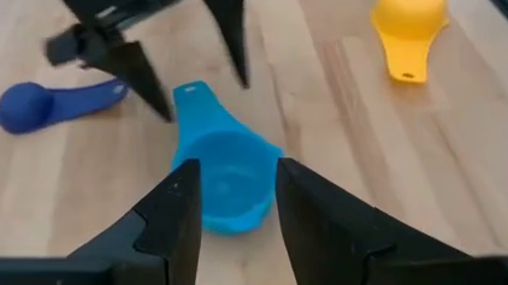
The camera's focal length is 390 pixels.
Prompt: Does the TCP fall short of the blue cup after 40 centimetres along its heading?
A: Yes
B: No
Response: B: No

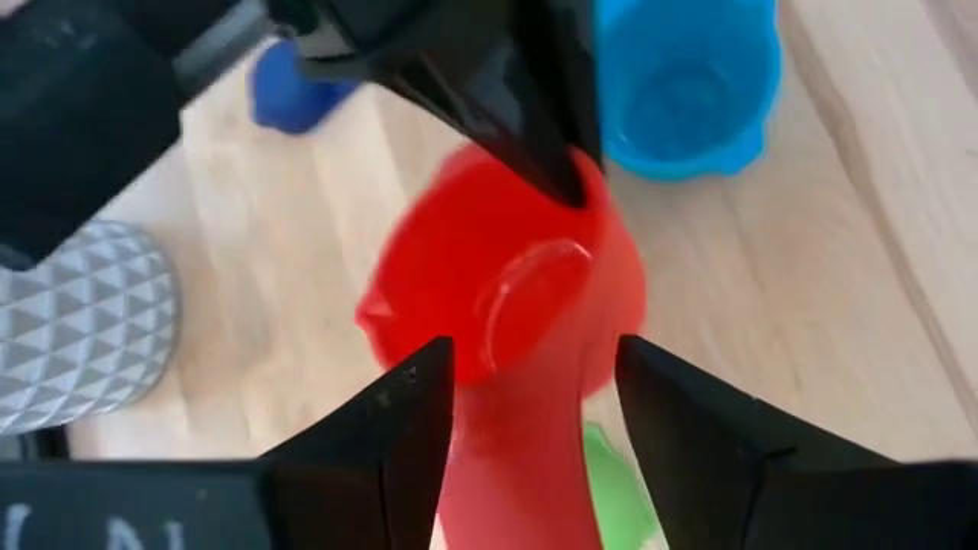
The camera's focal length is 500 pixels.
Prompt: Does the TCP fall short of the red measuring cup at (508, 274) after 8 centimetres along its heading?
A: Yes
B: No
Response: B: No

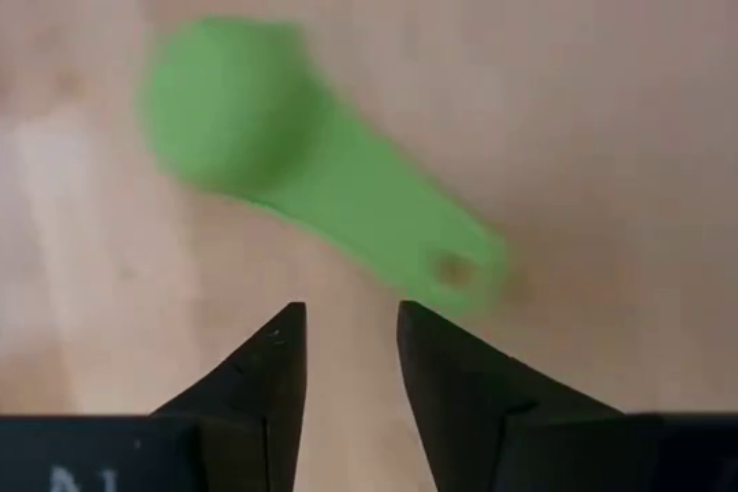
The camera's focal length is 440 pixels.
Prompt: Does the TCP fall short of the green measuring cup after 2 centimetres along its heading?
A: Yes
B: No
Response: A: Yes

